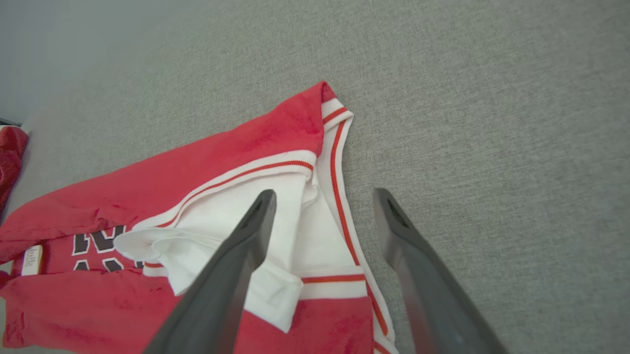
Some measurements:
Prompt: what's the real distance pixel (103, 74) to pixel (489, 226)
1: 0.933 meters
2: 0.468 meters
Response: 2: 0.468 meters

Prompt: camera-to-pixel (103, 74) minus camera-to-pixel (301, 247)?
1: 0.173 meters
2: 0.090 meters
Response: 1: 0.173 meters

Prompt: Pixel (489, 226): more than 0.3 meters from the lens or not?
1: Yes
2: No
Response: 2: No

Prompt: Compare the depth of pixel (83, 234) and pixel (187, 244). Which is farther?
1: pixel (83, 234)
2: pixel (187, 244)
Response: 1: pixel (83, 234)

Prompt: Which has the larger depth value, pixel (155, 115) or pixel (176, 221)?
1: pixel (155, 115)
2: pixel (176, 221)
Response: 1: pixel (155, 115)

